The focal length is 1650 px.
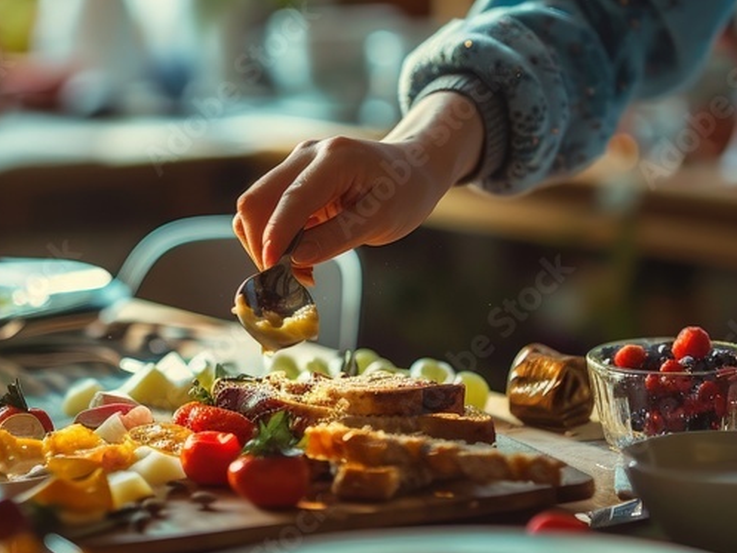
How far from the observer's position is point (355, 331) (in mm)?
2394

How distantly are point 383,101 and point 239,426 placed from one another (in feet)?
9.47

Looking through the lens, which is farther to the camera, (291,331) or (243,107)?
(243,107)

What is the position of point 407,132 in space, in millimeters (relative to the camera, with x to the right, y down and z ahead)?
(38, -144, 1654)

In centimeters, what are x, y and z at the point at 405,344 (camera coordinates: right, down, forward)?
(10, 18, 426)

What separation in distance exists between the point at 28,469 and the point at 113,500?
125 millimetres

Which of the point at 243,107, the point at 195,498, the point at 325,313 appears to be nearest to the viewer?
the point at 195,498

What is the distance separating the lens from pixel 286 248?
148cm

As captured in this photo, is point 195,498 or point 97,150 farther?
point 97,150

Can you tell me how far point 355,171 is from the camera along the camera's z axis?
1517 mm

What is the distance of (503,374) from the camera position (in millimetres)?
4094

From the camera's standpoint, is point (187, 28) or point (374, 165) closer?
point (374, 165)

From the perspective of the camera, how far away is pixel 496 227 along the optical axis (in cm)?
399

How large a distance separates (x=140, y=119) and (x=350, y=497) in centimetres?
345

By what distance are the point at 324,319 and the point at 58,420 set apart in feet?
2.64

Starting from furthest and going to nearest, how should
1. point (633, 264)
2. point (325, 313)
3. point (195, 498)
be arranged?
point (633, 264)
point (325, 313)
point (195, 498)

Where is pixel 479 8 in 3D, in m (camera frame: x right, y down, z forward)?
(0.12, -0.30, 1.85)

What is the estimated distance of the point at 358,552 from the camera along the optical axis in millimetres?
970

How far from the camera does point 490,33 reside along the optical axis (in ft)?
5.64

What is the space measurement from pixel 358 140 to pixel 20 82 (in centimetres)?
333

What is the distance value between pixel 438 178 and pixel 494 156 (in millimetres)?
131

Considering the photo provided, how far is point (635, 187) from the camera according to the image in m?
3.63

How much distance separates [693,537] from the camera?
1121 millimetres
